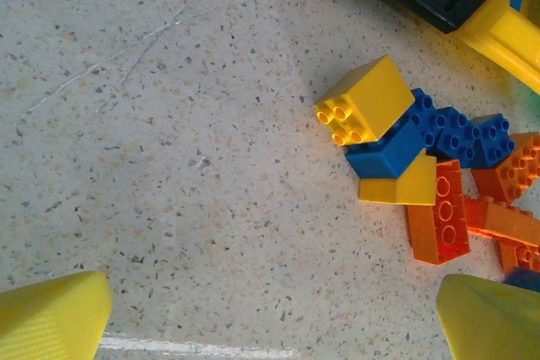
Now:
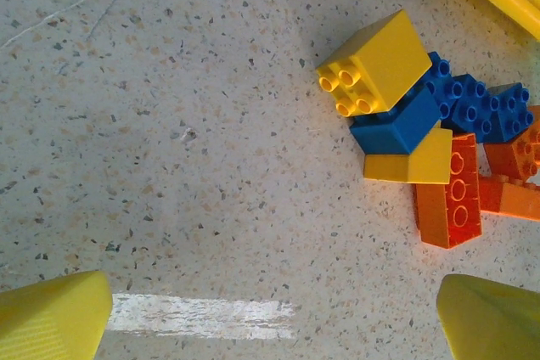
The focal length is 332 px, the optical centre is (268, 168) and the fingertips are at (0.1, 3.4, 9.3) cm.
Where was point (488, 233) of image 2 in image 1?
[479, 252]
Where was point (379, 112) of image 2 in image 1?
[369, 142]
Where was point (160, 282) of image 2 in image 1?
[177, 291]
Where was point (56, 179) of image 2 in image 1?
[93, 200]
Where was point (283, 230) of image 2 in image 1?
[286, 246]
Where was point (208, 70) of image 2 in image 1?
[221, 106]
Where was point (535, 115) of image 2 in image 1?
[517, 143]
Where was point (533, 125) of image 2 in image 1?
[515, 151]
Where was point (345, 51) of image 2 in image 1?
[339, 89]
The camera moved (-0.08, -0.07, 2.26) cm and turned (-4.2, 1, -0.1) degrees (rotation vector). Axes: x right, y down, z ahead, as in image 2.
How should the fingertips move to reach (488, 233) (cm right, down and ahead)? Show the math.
In image 1: (479, 252)
Lens distortion: small
Without the rotation = (479, 252) rotated by (4.2, -1, 0.1) degrees = (468, 226)
Shift in x = 468 - 488 = -20 px
Pixels from centre = 468 - 268 = 200 px
Depth = (focal length · move right - pixels from centre · move ahead) / shift = (332 · (-0.08) - 200 · 2.26) / (-20) = (-26.56 - 452) / (-20) = -478.56 / (-20) = 23.9 cm
Right of the camera ≈ 16.1 cm
Down from the camera ≈ 4.7 cm
From the fingertips = (right, down, depth) - fingertips = (16.1, 4.7, 23.9) - (0.1, 3.4, 9.3) = (16.0, 1.3, 14.6) cm
Is that point where the fingertips would close? no
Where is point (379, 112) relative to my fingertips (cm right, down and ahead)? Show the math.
In image 1: (369, 142)
Lens distortion: small
Without the rotation = (369, 142) rotated by (4.2, -1, 0.1) degrees = (364, 118)
Shift in x = 364 - 379 = -15 px
Pixels from centre = 364 - 268 = 96 px
Depth = (focal length · move right - pixels from centre · move ahead) / shift = (332 · (-0.08) - 96 · 2.26) / (-15) = (-26.56 - 216.96) / (-15) = -243.52 / (-15) = 16.2 cm
Right of the camera = (x - centre x) · depth / focal length = (379 - 268) · 16.2 / 332 = 5.4 cm
Down from the camera = (y - centre y) · depth / focal length = (112 - 168) · 16.2 / 332 = -2.7 cm
From the fingertips = (right, down, depth) - fingertips = (5.4, -2.7, 16.2) - (0.1, 3.4, 9.3) = (5.3, -6.1, 6.9) cm
Is that point where the fingertips would close? no
